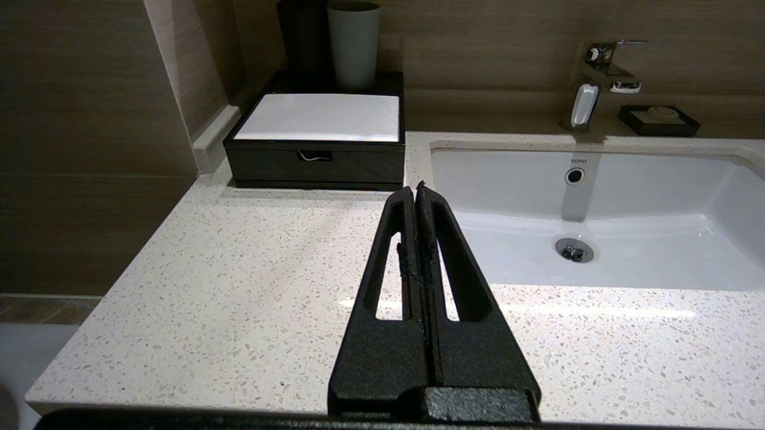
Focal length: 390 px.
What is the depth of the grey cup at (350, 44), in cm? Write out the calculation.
Physical span ≈ 6.8 cm
Edges: (330, 44), (378, 44)
Span in pixels = 378 − 330 = 48 px
Distance = focal length × physical span / span in pixels = 390 × 6.8 / 48 = 55.2 cm
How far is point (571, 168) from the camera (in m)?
0.623
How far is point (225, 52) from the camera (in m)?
0.589
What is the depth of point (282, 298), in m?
0.354
